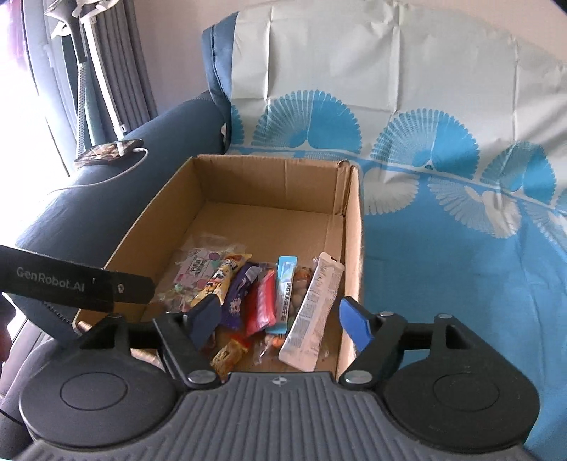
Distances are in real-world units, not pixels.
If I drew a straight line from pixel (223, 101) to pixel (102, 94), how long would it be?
426 millimeters
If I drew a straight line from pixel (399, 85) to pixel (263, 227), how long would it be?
448 millimeters
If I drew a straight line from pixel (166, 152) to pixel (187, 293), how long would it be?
306 millimeters
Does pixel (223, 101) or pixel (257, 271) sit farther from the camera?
pixel (223, 101)
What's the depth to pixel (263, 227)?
451 millimeters
